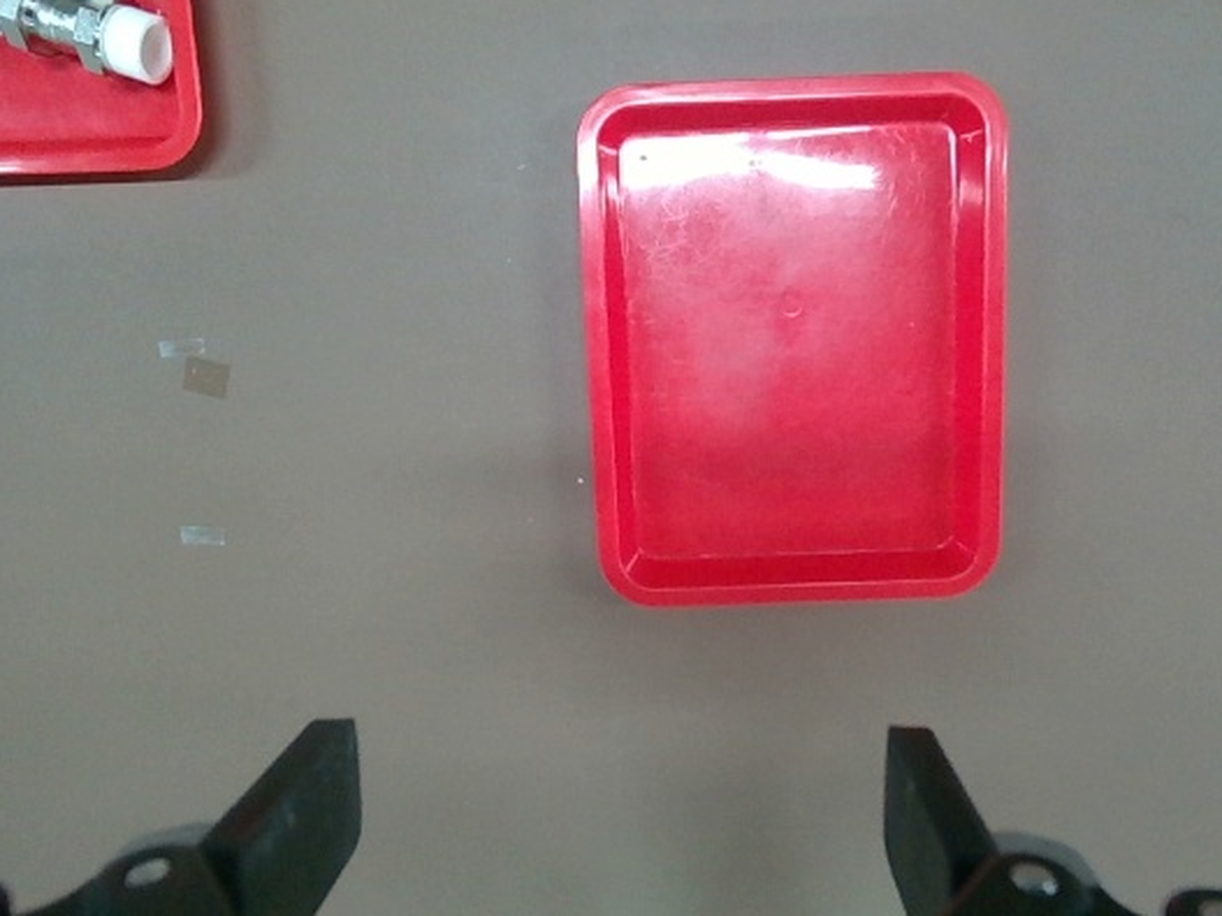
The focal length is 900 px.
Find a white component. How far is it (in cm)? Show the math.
Location: (135, 33)
Endpoints: (127, 74), (148, 13)
Size in pixels = √((148 - 127)² + (74 - 13)²) = 65 px
True size ≈ 3.8 cm
Distance from the camera = focal length · true size / size in pixels = 900 · 3.8 / 65 = 52.6 cm
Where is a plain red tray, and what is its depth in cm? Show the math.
Location: (794, 235)
Endpoints: (789, 82), (805, 599)
Size in pixels = √((805 - 789)² + (599 - 82)²) = 517 px
True size ≈ 32.8 cm
Distance from the camera = focal length · true size / size in pixels = 900 · 32.8 / 517 = 57.1 cm
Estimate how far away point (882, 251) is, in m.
0.586
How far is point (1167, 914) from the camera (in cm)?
10.0
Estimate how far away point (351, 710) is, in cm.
64.7
